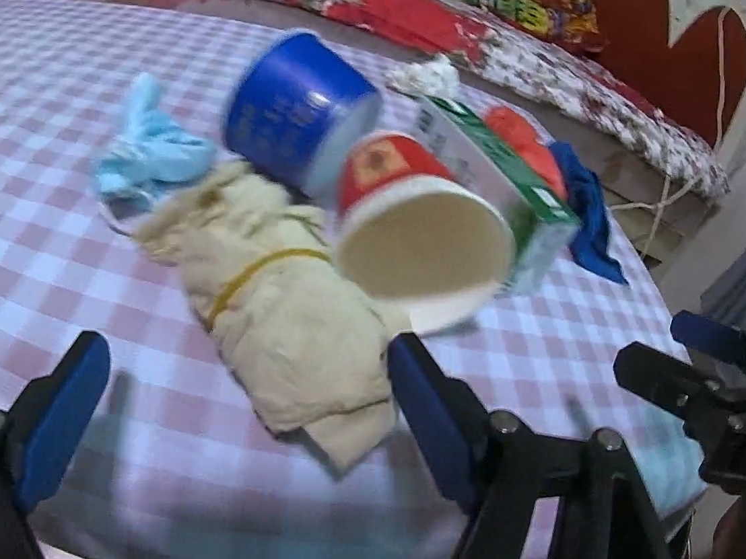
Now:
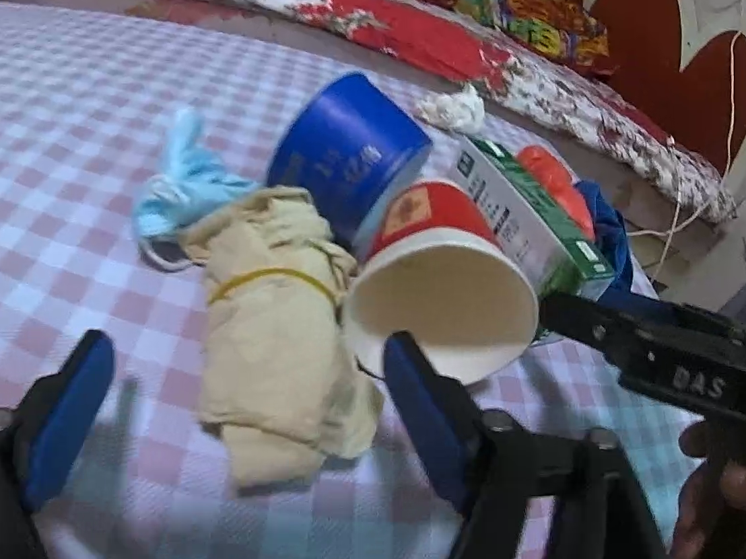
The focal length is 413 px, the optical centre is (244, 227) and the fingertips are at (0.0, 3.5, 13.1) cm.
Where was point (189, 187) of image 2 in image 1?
[146, 146]
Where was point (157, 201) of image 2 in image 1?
[114, 160]
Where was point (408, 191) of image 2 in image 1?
[371, 143]
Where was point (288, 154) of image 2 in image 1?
[240, 106]
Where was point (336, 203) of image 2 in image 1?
[285, 148]
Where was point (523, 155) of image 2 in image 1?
[489, 114]
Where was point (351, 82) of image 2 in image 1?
[300, 41]
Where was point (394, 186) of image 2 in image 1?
[345, 132]
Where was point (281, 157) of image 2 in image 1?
[235, 111]
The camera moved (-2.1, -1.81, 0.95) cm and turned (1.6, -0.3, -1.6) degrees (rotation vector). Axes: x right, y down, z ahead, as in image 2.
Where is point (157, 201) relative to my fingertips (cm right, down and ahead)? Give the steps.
Match in image 1: (114, 160)
Lens distortion: too large to triangulate
Depth by eye ≈ 16.8 cm
Right of the camera = (x - centre x) * depth / focal length = (157 - 244) * 16.8 / 413 = -3.5 cm
Down from the camera = (y - centre y) * depth / focal length = (201 - 227) * 16.8 / 413 = -1.1 cm
Offset = (right, down, depth) - fingertips = (-3.5, -1.1, 16.8) - (0.0, 3.5, 13.1) = (-3.5, -4.6, 3.7) cm
Would the fingertips close on that exact spot? no
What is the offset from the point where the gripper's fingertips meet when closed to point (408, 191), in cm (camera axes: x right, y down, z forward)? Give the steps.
Match in image 1: (371, 143)
Lens distortion: too large to triangulate
Depth by eye ≈ 17.5 cm
Right of the camera ≈ 7.4 cm
Down from the camera ≈ -1.6 cm
Offset = (right, down, depth) - fingertips = (7.4, -1.6, 17.5) - (0.0, 3.5, 13.1) = (7.4, -5.1, 4.4) cm
Would the fingertips close on that exact spot? no
